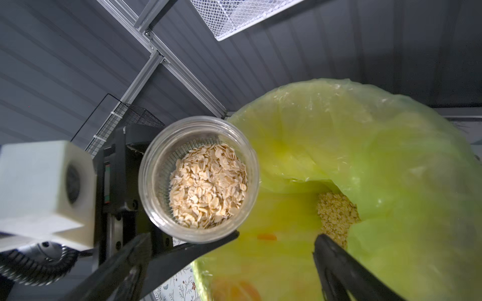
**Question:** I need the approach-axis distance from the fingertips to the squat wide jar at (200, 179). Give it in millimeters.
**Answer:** 42 mm

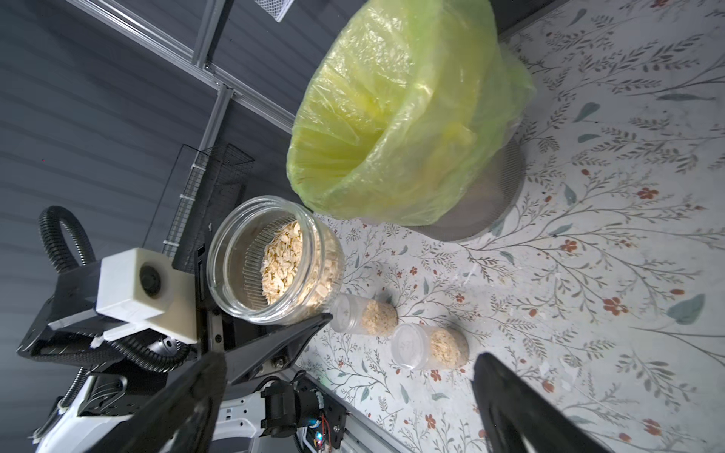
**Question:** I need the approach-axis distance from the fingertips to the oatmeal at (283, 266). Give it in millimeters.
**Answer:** 93 mm

